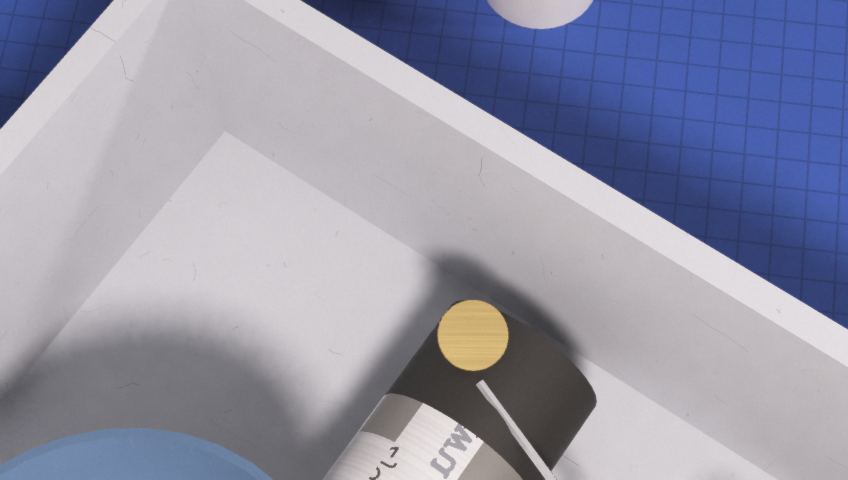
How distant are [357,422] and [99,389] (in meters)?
0.093

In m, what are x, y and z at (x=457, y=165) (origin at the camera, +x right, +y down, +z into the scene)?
(0.011, -0.024, 0.569)

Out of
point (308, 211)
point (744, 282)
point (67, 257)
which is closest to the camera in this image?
point (744, 282)

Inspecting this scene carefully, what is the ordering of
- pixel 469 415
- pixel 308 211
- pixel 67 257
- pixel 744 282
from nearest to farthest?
pixel 744 282 < pixel 469 415 < pixel 67 257 < pixel 308 211

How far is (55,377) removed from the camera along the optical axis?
639mm

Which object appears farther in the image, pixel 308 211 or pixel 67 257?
pixel 308 211

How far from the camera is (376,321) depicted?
0.647 m

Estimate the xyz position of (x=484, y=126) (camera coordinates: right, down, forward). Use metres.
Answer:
(0.019, -0.035, 0.547)

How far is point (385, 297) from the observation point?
0.650 metres

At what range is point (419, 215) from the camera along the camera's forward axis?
2.052ft

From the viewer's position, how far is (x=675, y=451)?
0.626 meters

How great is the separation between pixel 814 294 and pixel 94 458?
0.891ft

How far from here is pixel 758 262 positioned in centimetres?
65.8

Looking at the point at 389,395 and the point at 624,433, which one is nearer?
the point at 389,395

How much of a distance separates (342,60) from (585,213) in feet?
0.296

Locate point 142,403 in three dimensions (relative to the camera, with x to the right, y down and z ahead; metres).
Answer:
(-0.100, 0.058, 0.635)

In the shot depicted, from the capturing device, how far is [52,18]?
70.3 centimetres

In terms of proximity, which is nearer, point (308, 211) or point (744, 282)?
point (744, 282)

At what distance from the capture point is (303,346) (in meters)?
0.643

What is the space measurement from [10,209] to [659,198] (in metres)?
0.243

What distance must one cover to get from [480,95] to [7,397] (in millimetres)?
210

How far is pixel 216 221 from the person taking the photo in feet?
2.177

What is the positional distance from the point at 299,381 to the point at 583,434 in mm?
103
